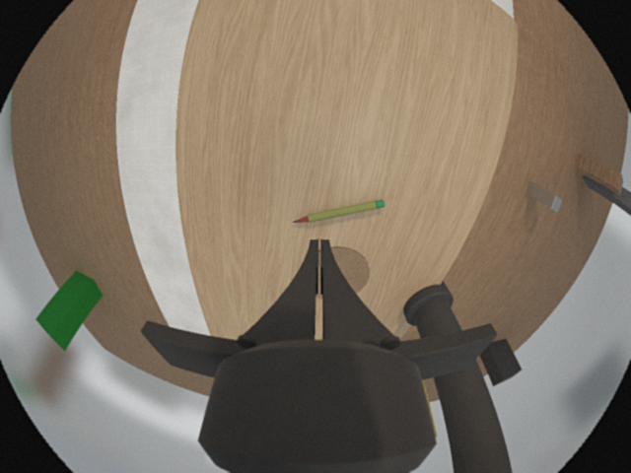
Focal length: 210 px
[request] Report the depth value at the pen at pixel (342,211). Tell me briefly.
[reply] About 8.7 inches.
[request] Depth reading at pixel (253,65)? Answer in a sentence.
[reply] The camera is 5.9 inches from pixel (253,65).
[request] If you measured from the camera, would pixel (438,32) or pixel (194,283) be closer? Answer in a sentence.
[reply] Pixel (438,32) is closest.
